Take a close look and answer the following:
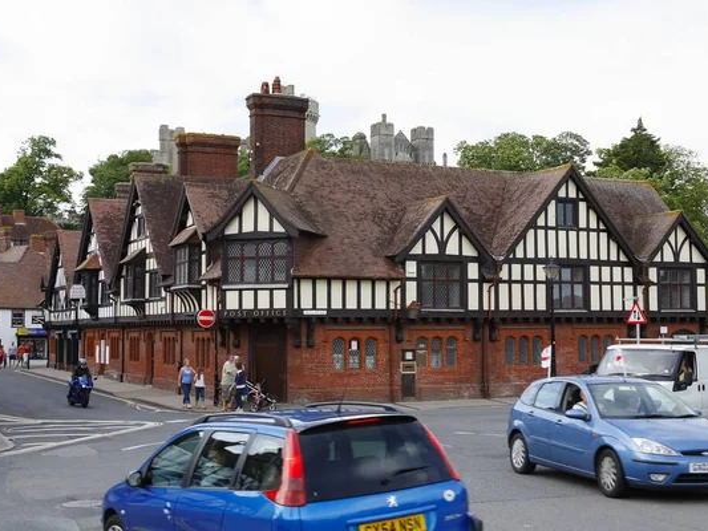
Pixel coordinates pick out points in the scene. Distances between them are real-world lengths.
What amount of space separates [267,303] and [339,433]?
24.2m

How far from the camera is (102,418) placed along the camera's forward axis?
2649 cm

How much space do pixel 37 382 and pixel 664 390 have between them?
125ft

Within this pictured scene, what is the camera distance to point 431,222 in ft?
107

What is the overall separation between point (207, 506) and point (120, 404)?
88.2ft

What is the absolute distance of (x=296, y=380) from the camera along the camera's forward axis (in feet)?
102

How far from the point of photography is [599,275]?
36.2 m

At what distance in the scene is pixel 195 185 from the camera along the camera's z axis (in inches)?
1425

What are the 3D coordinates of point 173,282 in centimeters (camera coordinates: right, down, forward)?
(-713, 66, 3660)

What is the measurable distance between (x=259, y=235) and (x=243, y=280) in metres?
1.63

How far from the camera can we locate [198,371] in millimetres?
35562

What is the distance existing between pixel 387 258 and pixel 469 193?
6.89 metres

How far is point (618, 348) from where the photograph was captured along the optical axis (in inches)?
783

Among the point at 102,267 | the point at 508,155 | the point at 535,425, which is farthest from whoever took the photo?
the point at 508,155

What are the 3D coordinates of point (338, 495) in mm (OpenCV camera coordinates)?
(-110, 1594, 6403)

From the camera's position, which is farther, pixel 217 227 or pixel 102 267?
pixel 102 267

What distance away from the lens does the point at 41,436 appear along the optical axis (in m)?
21.8

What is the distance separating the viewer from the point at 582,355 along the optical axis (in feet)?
120

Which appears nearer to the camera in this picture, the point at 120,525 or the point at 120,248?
the point at 120,525

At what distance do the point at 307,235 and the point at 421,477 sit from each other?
25236 millimetres

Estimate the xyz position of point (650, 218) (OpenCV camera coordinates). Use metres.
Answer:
(12.50, -1.99, 39.00)

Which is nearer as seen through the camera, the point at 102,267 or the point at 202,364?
the point at 202,364

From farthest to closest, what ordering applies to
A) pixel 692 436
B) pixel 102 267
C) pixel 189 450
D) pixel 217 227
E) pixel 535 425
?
pixel 102 267 → pixel 217 227 → pixel 535 425 → pixel 692 436 → pixel 189 450
